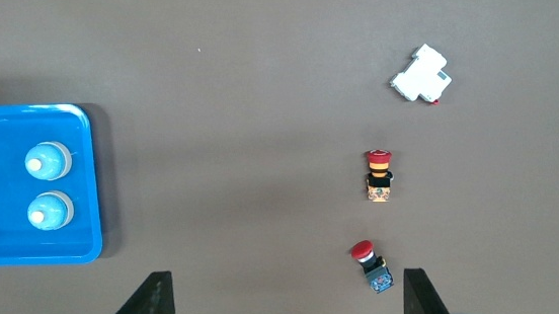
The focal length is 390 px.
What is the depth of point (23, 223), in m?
0.665
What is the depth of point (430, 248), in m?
0.645
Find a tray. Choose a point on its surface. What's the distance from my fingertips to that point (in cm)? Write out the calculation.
Where the fingertips would meet: pixel (288, 277), depth ≈ 16.4 cm
Tray: pixel (83, 185), depth ≈ 65.2 cm
Forward = object depth − fingertip depth = 65.2 − 16.4 = 48.8 cm
Right of the fingertips ≈ -37.6 cm
Down from the fingertips ≈ 2.7 cm
Distance = √(forward² + right² + down²) = √(48.8² + (-37.6)² + 2.7²) = 61.7 cm
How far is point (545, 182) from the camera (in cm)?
62.3
